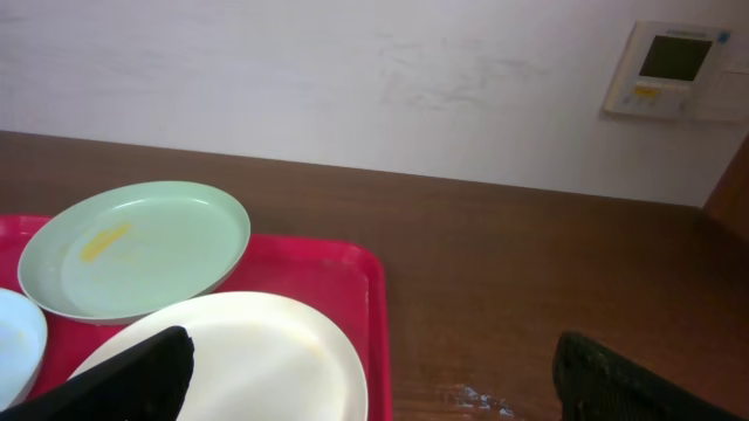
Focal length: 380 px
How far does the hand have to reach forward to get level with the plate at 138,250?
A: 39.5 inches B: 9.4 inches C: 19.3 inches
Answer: B
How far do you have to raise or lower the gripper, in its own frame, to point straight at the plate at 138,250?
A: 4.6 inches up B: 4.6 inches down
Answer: B
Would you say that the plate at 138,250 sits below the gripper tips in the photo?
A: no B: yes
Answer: A
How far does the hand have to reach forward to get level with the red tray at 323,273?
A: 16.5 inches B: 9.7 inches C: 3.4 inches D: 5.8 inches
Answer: B
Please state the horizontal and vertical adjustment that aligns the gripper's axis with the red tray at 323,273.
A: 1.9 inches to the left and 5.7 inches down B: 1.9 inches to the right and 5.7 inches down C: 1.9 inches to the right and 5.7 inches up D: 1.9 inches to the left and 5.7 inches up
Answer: A
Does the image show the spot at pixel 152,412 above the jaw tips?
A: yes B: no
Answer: B
